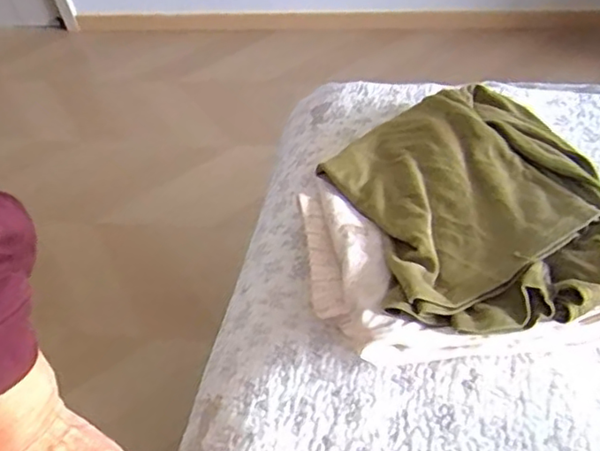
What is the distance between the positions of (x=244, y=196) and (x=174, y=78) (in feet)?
2.207

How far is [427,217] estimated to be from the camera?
0.469 m

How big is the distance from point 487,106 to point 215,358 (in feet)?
1.150

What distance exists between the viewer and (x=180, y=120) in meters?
1.895

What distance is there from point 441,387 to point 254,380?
139mm

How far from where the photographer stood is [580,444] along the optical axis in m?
0.391

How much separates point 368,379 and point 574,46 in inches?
82.49

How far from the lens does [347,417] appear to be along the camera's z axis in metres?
0.429

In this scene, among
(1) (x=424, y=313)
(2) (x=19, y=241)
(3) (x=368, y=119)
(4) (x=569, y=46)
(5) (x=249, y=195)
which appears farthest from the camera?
(4) (x=569, y=46)

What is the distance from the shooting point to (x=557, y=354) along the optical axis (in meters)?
0.438

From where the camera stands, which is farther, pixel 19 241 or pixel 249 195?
pixel 249 195

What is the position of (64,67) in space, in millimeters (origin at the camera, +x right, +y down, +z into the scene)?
(-814, -547, 2122)

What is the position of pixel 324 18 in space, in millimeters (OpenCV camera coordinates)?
(92, -767, 2225)

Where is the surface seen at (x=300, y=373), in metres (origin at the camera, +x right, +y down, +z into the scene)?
(0.000, 0.112, 0.458)

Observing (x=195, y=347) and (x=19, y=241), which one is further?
(x=195, y=347)

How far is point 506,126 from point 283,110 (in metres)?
1.307

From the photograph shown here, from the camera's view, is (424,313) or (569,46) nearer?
(424,313)

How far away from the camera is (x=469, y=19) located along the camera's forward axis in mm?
2075

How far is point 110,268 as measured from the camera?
4.444 ft

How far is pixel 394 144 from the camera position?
574mm

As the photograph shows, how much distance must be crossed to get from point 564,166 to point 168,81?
1757mm

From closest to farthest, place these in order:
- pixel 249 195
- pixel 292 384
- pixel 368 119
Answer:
pixel 292 384, pixel 368 119, pixel 249 195

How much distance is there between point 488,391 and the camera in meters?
0.425
